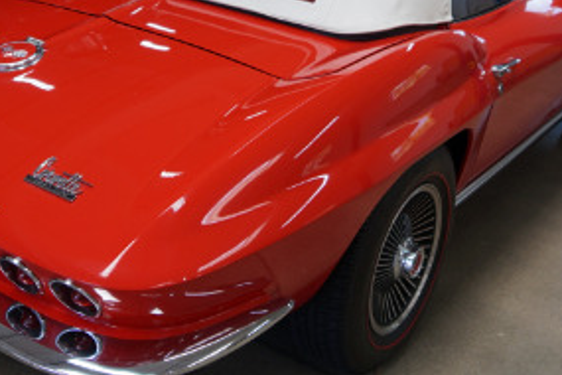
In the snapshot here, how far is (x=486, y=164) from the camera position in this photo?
107 inches

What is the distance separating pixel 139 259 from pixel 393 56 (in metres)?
0.88

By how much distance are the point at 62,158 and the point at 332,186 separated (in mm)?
543

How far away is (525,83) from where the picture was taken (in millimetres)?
2723

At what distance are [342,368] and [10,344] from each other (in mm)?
862

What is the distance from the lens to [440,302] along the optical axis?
8.63ft

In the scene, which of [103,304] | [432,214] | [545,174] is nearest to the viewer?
[103,304]

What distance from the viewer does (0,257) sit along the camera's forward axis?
1.59m

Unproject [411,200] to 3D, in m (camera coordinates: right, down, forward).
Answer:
(0.32, 0.03, 2.17)

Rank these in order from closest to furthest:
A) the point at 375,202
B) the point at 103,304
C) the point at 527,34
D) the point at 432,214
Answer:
the point at 103,304, the point at 375,202, the point at 432,214, the point at 527,34

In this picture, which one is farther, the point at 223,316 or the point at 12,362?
the point at 12,362

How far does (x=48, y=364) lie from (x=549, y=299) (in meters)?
1.69

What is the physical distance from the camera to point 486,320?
2.56 metres

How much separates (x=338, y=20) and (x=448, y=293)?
37.8 inches

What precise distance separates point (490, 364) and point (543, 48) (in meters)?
1.07

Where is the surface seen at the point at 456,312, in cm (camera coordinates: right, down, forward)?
(50, 36, 259)

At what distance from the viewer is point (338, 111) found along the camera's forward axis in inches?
71.8

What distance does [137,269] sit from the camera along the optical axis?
1.47m

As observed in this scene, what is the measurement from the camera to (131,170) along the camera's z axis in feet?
5.35

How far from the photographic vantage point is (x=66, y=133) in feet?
5.71

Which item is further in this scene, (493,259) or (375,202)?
(493,259)

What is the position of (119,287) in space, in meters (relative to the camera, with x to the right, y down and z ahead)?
(-0.27, 0.17, 1.46)

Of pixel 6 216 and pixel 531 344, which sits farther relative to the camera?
pixel 531 344
